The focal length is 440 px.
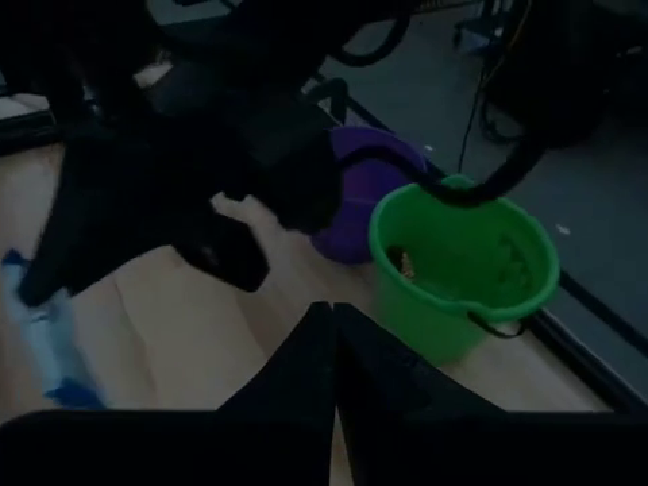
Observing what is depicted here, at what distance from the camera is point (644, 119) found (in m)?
2.54

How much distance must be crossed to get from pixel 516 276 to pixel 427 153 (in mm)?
1845

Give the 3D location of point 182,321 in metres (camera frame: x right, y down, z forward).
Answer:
(-0.154, 0.086, 0.469)

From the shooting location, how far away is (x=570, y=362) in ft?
1.55

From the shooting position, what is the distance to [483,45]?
298.4cm

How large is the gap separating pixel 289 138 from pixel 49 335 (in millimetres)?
118

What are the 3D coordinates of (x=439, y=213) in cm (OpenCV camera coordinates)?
(12.1, -3.1, 47.4)

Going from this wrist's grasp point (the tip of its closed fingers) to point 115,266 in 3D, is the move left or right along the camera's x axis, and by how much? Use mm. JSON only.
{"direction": "left", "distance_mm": 99}

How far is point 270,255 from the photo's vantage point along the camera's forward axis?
546 millimetres

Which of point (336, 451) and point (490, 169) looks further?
point (490, 169)

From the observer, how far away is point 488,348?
48.2 centimetres

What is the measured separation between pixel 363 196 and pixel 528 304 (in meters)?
0.27

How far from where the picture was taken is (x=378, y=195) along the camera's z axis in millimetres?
570

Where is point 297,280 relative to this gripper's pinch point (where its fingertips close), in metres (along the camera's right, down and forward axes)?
(-0.035, 0.025, 0.415)

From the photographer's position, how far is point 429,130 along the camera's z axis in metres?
2.34

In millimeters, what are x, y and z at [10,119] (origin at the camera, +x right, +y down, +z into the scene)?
(-507, -200, 675)

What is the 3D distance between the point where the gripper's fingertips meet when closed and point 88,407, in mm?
98

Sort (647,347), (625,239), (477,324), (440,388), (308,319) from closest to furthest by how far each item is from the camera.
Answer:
(440,388), (308,319), (477,324), (647,347), (625,239)

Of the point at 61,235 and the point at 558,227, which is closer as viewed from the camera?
the point at 61,235

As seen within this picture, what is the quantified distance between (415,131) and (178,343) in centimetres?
208.2

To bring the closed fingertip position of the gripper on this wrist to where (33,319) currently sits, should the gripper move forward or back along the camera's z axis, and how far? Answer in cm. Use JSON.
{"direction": "forward", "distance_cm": 4.9}

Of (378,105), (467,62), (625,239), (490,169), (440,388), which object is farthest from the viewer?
(467,62)

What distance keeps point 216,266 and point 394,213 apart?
248mm

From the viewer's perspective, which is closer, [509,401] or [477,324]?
[477,324]

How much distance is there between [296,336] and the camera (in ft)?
0.28

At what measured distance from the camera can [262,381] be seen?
66 millimetres

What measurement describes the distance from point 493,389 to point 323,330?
1.381ft
